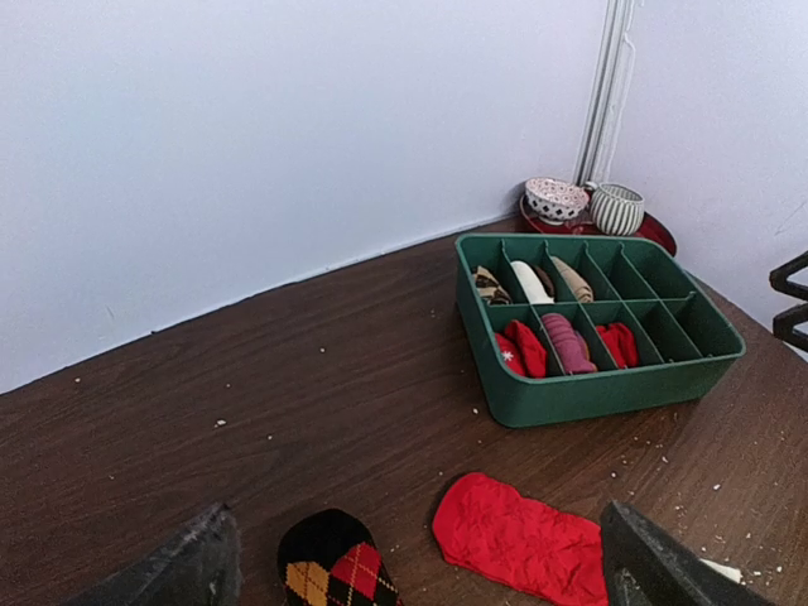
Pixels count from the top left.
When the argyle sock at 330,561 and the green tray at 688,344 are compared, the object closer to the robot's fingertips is the argyle sock.
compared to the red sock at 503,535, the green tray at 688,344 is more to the right in this shot.
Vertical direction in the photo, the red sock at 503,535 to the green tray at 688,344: up.
